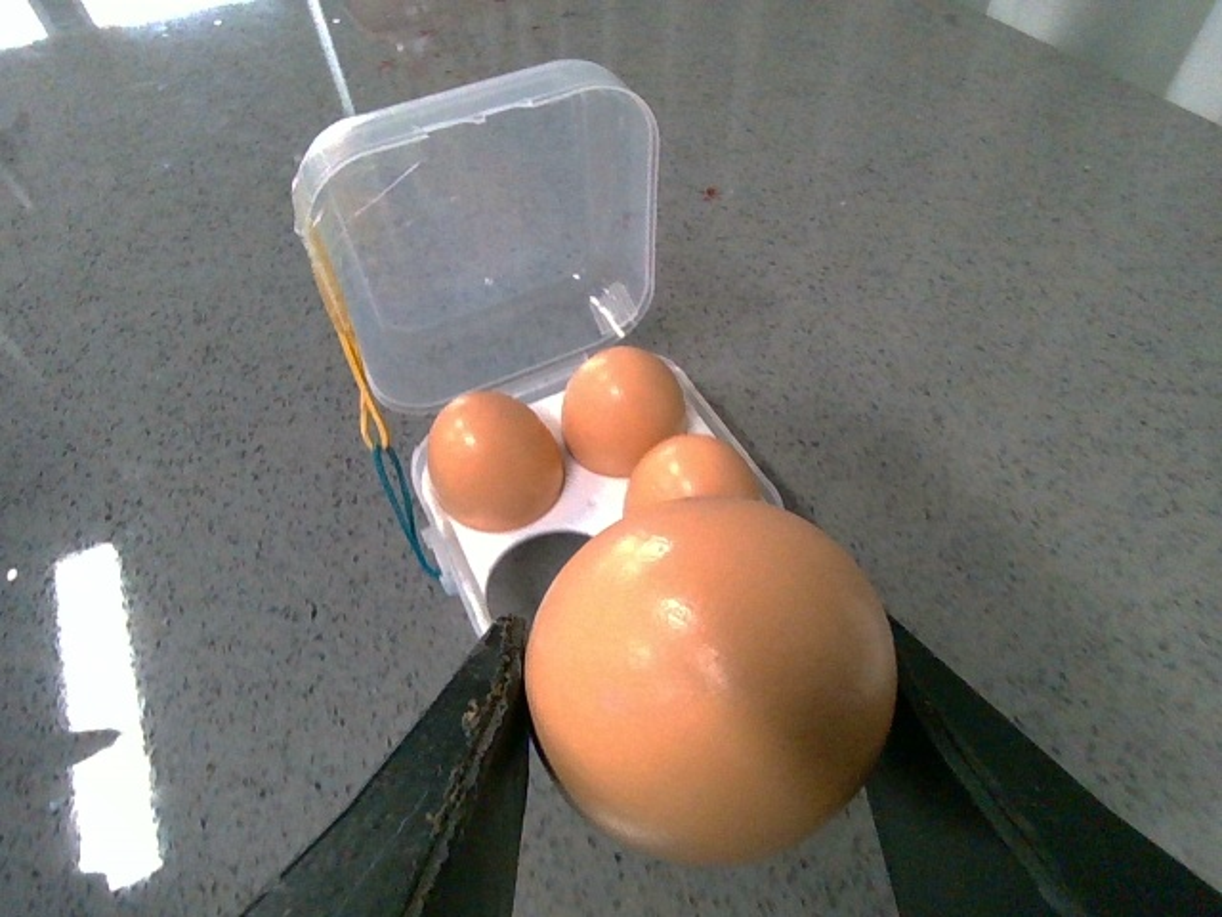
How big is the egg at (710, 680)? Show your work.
True size: about 3.9 cm
Edge pixels: (527, 680), (896, 680)
Size in the image = 896 - 527 = 369 px
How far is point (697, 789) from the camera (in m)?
0.072
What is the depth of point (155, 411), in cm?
32.3
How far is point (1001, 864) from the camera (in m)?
0.064
